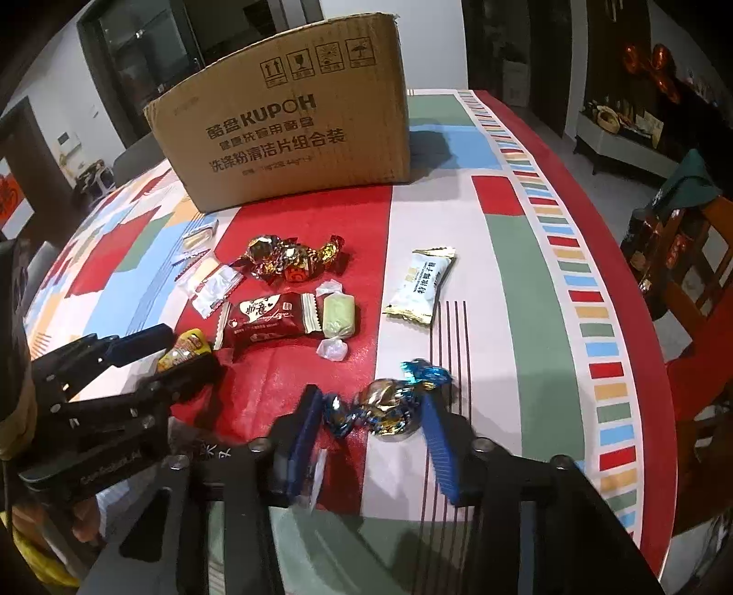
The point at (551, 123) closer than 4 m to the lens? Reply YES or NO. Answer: YES
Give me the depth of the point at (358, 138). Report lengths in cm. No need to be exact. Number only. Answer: 19
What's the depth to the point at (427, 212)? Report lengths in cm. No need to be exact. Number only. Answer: 20
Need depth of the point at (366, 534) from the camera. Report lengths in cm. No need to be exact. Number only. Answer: 10
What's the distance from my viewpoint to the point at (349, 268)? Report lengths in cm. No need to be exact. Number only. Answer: 18
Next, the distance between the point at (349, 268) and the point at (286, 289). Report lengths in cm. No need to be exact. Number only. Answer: 4
